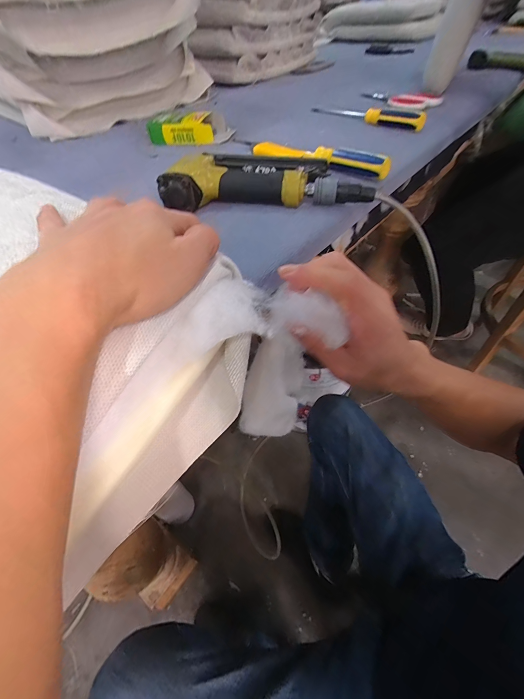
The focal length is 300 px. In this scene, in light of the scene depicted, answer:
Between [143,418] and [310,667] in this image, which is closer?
[143,418]

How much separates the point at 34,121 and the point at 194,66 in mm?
440

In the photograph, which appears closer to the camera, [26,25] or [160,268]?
[160,268]

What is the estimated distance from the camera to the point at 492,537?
752 mm

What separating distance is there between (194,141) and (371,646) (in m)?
0.853

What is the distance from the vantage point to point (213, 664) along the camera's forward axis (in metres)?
0.357

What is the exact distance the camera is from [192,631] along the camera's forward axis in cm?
40.5

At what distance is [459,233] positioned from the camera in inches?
32.53

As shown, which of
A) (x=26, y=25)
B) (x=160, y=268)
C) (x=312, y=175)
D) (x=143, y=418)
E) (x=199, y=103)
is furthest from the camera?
(x=199, y=103)

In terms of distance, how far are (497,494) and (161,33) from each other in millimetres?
1333

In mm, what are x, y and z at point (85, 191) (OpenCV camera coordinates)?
(-272, -243, 464)

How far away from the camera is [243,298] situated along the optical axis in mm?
206

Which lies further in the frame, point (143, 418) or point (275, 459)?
point (275, 459)

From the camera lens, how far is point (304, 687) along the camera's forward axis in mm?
365

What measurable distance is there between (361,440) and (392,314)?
0.383 metres

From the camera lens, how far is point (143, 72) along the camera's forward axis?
69.0 cm

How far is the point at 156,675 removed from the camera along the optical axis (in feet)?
1.077

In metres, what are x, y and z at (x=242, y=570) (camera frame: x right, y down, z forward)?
(-0.049, 0.558, 0.761)

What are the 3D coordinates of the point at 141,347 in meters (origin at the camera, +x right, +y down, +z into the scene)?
(-0.068, -0.001, 0.171)

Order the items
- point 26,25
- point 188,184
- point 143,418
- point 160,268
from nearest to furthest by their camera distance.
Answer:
point 160,268 → point 143,418 → point 188,184 → point 26,25

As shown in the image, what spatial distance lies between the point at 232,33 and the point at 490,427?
1.169m

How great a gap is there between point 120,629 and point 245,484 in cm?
41.7

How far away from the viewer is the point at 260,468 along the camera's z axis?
87.4 cm
